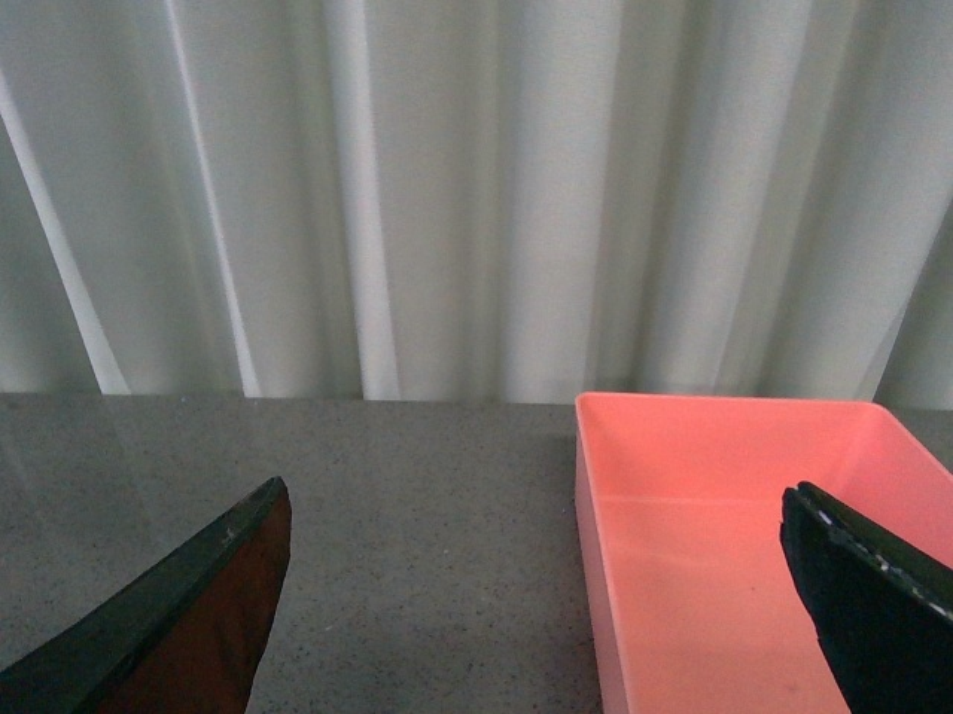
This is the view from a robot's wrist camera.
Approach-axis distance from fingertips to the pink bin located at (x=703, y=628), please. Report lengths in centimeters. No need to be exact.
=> 19 centimeters.
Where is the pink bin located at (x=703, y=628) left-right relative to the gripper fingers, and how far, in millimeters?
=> 149 millimeters right.
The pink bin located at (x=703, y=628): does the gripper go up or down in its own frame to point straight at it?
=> Down.
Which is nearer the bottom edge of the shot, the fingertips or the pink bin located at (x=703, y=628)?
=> The pink bin located at (x=703, y=628).
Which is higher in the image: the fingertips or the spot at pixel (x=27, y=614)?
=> The fingertips.
